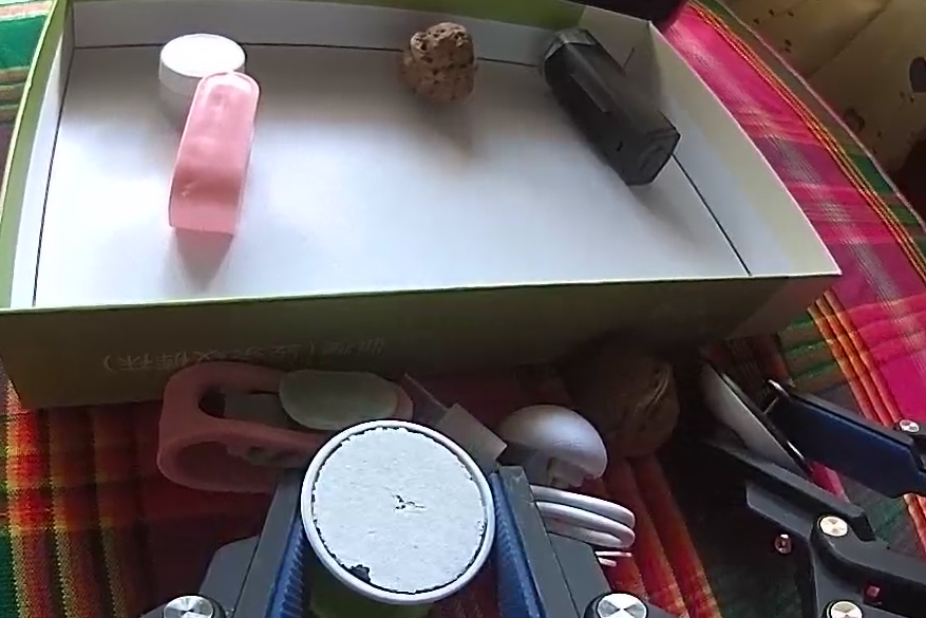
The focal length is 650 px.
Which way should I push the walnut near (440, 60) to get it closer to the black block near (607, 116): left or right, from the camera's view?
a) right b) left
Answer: a
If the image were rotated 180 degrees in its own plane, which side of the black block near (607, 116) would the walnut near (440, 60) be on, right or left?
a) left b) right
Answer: b
